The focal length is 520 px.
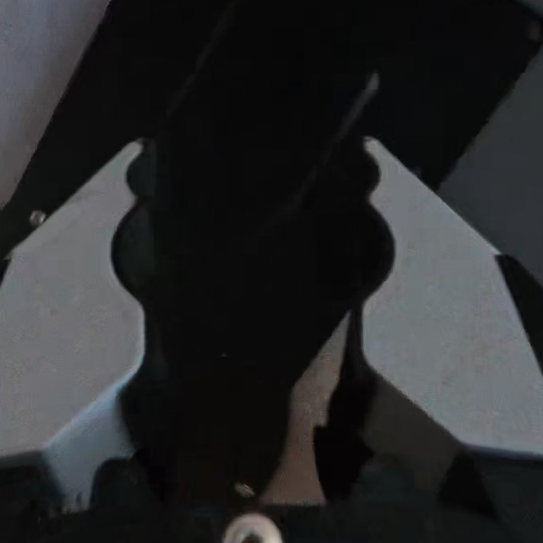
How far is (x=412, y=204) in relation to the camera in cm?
10.5

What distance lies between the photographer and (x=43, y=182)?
0.628 feet

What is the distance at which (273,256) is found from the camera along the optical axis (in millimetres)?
190

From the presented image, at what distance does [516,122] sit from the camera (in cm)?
16.9

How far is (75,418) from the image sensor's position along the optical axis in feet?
0.23

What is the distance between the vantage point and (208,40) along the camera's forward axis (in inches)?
6.54

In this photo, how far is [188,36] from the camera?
167mm
